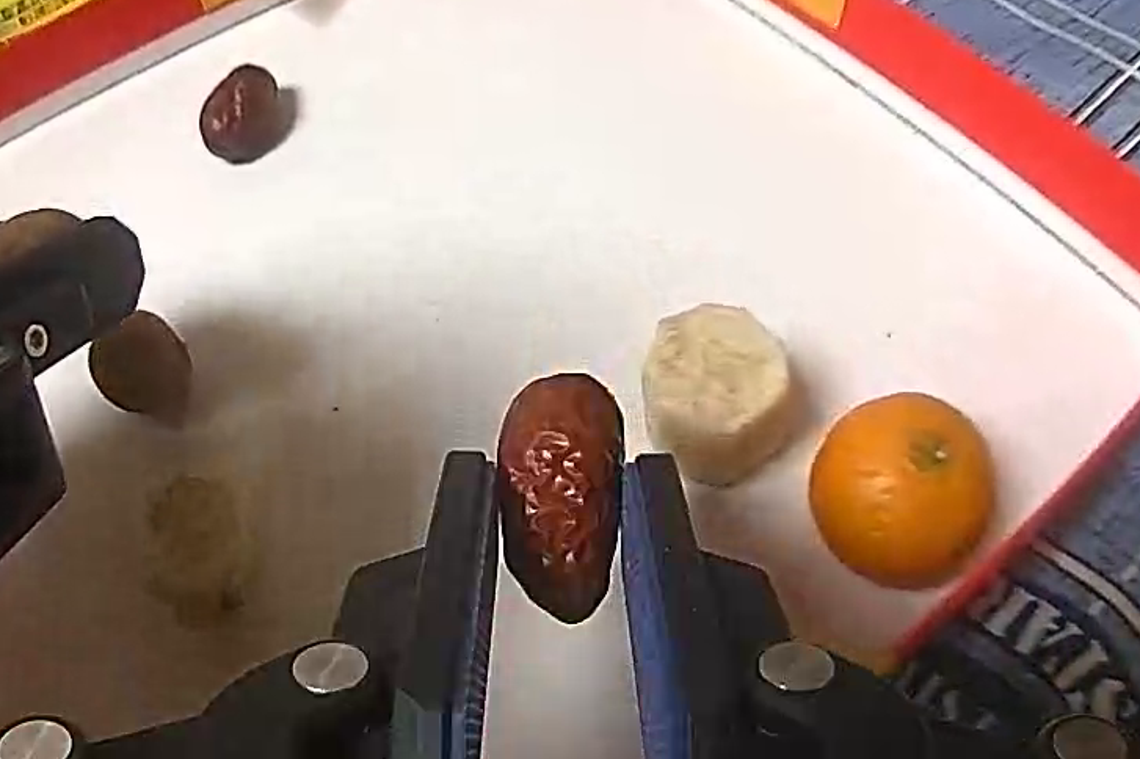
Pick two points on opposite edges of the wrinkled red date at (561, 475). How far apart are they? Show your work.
True size ≈ 3.3 cm
Opposite edges: (561, 374), (561, 623)
Size in pixels = 623 − 374 = 249 px
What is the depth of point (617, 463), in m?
0.121
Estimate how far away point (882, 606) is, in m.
0.154
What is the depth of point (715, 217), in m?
0.218
